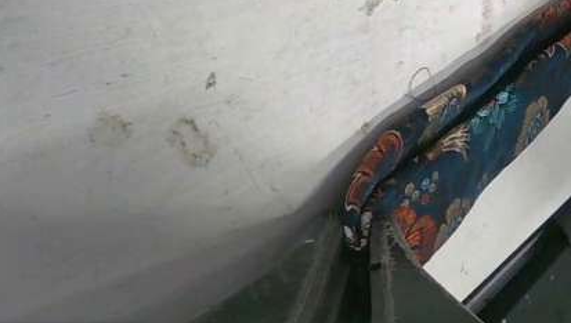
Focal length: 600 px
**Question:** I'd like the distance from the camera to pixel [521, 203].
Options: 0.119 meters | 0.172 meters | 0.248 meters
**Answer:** 0.248 meters

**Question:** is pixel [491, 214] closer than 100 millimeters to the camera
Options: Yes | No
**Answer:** No

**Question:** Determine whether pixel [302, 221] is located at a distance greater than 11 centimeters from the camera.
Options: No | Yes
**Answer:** Yes

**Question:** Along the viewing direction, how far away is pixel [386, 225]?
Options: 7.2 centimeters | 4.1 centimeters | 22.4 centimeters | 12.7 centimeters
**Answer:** 12.7 centimeters

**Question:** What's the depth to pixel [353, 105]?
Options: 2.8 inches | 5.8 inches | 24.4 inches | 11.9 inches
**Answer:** 5.8 inches

